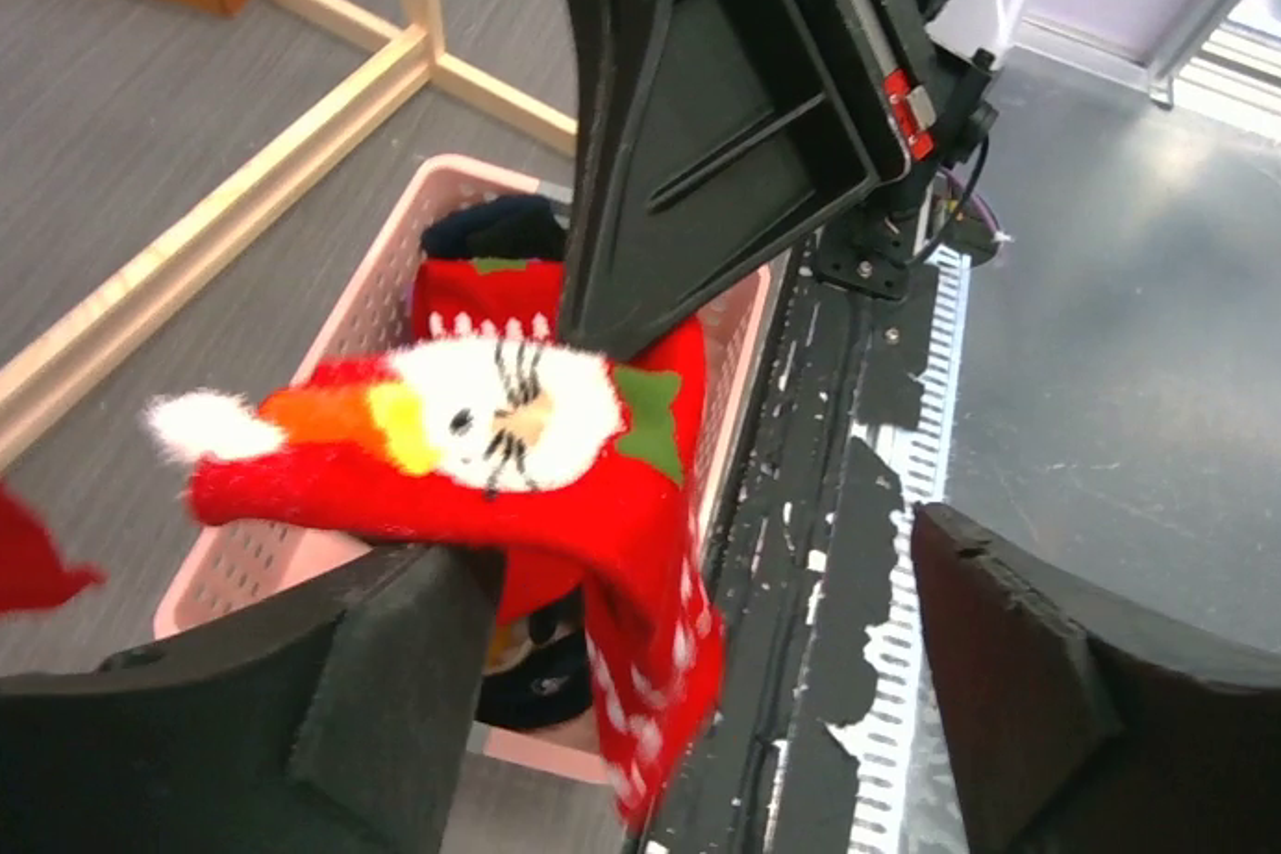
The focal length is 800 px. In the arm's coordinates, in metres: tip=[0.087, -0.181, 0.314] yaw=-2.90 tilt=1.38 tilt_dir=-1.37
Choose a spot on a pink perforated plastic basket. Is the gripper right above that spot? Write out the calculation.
Pink perforated plastic basket: pixel (252, 558)
Where the gripper would land: (603, 727)
Error right in the image: about -0.172 m
Error up in the image: about 0.065 m
Image right, in the arm's axes = (cos(yaw), sin(yaw)) = (cos(-2.90), sin(-2.90)) = (-0.971, -0.239)
Image up, in the arm's axes = (-sin(yaw), cos(yaw)) = (0.239, -0.971)
Move = error right * image right + error up * image up = -0.172 * (-0.971, -0.239) + 0.065 * (0.239, -0.971) = (0.183, -0.022) m
Target = tip + move = (0.087, -0.181) + (0.183, -0.022) = (0.270, -0.203) m
Distance to move = sqrt(0.183^2 + (-0.022)^2) = 0.184 m
Lined up (within 0.02 m)? 0.184 >= 0.02, so no
